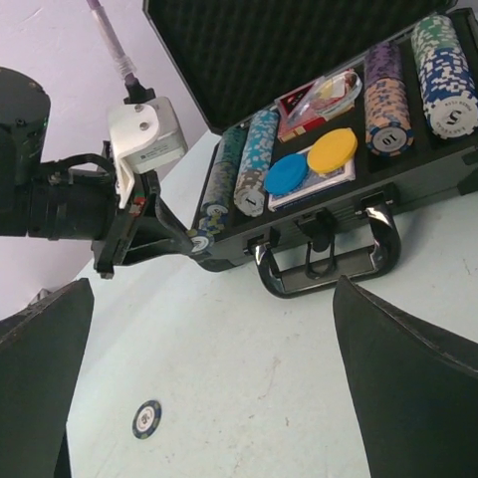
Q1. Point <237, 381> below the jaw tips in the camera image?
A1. yes

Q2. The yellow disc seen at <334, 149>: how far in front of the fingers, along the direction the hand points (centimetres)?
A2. 23.7 cm

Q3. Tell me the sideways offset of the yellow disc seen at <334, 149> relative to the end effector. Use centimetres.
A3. right 11.3 cm

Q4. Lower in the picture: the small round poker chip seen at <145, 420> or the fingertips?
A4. the small round poker chip seen at <145, 420>

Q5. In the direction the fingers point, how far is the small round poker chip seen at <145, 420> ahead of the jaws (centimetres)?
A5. 5.4 cm

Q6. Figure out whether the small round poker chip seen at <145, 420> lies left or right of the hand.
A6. left

